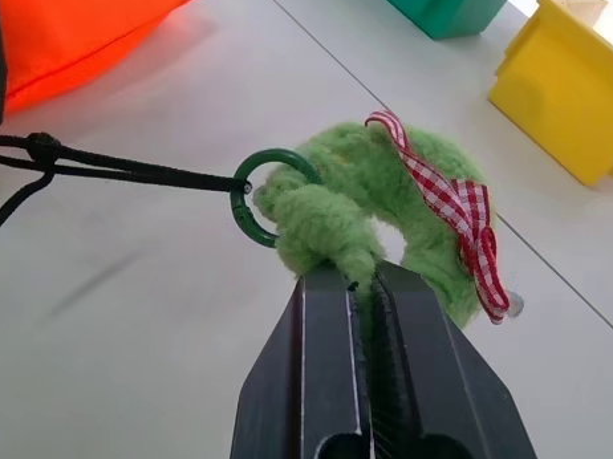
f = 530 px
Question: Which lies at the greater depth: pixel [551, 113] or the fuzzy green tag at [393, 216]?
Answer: pixel [551, 113]

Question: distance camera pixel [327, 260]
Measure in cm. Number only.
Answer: 10.1

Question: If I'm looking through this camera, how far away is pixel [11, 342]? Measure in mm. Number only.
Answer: 135

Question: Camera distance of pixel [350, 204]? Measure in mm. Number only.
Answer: 107

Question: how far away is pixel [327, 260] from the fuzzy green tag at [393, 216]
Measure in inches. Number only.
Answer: 1.1

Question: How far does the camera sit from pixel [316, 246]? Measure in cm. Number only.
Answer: 10.1

